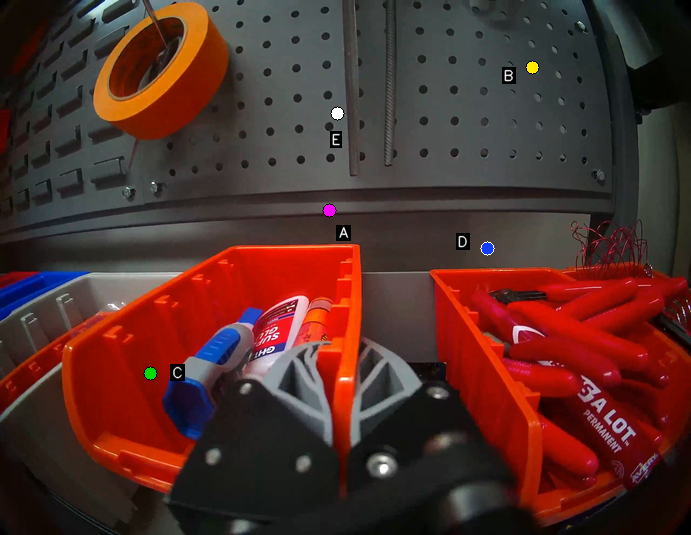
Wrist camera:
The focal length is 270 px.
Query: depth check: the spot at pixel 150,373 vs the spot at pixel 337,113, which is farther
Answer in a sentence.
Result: The spot at pixel 337,113, it's more distant.
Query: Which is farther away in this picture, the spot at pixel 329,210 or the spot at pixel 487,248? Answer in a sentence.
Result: My answer is the spot at pixel 487,248.
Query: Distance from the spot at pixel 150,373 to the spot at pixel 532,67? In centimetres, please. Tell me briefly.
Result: Around 34.1 cm, point to point.
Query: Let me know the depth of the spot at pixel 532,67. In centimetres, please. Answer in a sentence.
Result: That's 18.0 cm.
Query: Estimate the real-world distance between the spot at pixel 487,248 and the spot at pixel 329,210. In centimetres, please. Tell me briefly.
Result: Estimated: 20.9 cm.
